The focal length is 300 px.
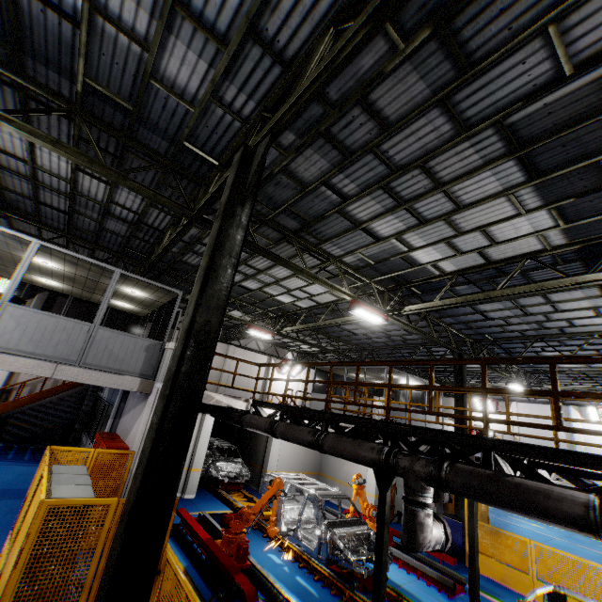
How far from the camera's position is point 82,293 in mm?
12477

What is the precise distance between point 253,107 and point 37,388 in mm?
19119

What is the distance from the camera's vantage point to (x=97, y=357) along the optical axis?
854cm

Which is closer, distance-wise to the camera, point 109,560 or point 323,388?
point 109,560

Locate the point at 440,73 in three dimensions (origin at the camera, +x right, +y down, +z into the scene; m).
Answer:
(2.13, -3.46, 4.59)

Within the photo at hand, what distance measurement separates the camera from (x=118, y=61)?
525 centimetres

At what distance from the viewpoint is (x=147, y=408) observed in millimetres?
8977

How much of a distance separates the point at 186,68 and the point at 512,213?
7435mm

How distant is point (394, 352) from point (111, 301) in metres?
17.7

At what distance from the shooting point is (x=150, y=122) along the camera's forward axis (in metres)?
6.36

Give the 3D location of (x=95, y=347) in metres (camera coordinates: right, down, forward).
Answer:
(-5.84, 1.32, 8.55)

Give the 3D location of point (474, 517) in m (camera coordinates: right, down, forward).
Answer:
(4.62, 5.77, 8.01)

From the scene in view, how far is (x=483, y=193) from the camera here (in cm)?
663

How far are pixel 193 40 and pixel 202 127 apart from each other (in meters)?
1.62

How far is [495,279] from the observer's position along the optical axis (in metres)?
9.97

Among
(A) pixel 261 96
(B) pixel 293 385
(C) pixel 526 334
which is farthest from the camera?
(B) pixel 293 385

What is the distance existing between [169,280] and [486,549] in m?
17.1

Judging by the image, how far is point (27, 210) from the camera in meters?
10.9

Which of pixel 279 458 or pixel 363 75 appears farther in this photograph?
pixel 279 458

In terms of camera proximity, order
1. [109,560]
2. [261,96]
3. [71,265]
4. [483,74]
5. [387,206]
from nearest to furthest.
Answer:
[109,560] → [483,74] → [261,96] → [387,206] → [71,265]

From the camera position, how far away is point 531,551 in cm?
952

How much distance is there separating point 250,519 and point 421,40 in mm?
10789

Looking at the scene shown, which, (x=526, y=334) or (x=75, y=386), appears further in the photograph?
(x=75, y=386)
